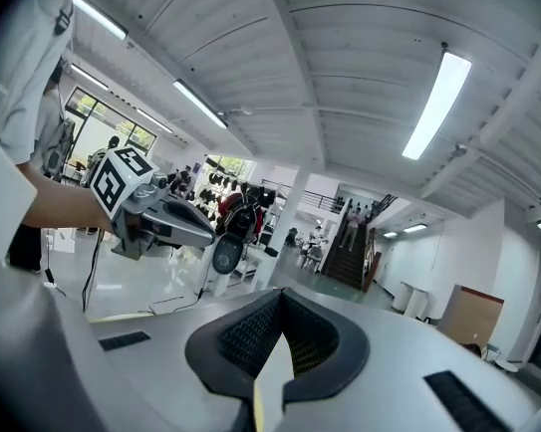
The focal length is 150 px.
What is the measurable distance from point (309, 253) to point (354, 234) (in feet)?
5.17

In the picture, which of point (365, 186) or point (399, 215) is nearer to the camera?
point (365, 186)

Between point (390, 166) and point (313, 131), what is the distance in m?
1.53

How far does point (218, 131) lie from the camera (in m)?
3.59

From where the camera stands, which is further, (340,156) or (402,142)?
(340,156)

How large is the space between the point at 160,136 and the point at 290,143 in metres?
4.49

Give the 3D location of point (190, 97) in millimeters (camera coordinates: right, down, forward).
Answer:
(-1280, -1817, 1859)

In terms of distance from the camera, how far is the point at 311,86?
55.04 inches

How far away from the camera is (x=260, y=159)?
3.82 meters

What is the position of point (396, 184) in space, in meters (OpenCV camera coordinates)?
(2.395, -0.606, 2.293)

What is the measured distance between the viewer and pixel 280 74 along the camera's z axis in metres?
1.43

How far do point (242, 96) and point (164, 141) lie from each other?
396.1cm

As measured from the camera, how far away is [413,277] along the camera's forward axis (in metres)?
2.97

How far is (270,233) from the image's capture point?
3235 millimetres

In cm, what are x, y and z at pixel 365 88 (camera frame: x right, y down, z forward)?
(96.9, -137.5, 111.7)

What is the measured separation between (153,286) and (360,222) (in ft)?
17.18

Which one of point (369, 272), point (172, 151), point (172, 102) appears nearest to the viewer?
point (172, 102)

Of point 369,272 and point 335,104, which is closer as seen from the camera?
point 335,104

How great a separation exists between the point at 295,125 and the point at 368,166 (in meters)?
1.59

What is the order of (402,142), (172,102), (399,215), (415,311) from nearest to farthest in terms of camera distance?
(402,142) → (415,311) → (172,102) → (399,215)

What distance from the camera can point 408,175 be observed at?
2007 millimetres

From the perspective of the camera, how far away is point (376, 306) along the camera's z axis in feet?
8.92

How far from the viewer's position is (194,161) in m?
5.12
